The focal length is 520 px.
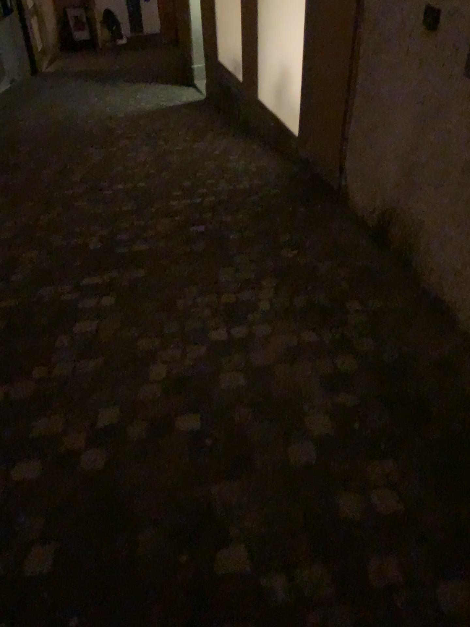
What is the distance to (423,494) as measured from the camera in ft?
4.78

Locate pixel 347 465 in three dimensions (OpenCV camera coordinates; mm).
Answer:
(340, 474, 1555)

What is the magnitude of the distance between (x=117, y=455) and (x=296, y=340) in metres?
0.85

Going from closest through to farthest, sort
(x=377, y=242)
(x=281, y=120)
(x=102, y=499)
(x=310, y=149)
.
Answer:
(x=102, y=499) < (x=377, y=242) < (x=310, y=149) < (x=281, y=120)

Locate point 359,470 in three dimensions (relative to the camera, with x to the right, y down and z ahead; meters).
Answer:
(0.37, 0.48, 1.54)

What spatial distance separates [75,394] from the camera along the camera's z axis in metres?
1.90

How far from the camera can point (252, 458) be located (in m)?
1.61

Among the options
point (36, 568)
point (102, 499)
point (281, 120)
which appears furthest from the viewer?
point (281, 120)

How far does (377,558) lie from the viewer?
4.24ft

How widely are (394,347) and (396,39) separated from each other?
4.84 feet

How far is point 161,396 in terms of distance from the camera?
187 centimetres

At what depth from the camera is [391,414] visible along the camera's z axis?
1729 millimetres

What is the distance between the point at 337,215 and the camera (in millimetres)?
3275

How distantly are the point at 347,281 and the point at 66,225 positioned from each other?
6.25 feet

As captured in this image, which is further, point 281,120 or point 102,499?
point 281,120

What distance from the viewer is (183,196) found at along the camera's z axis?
12.2ft

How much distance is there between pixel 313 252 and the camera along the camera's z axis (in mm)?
2814

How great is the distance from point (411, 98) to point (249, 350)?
1344 mm

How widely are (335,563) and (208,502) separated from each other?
384mm

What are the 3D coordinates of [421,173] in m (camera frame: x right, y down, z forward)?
(0.82, -0.58, 2.29)

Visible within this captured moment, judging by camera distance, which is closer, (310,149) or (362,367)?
(362,367)

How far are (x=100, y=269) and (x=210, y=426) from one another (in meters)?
1.38
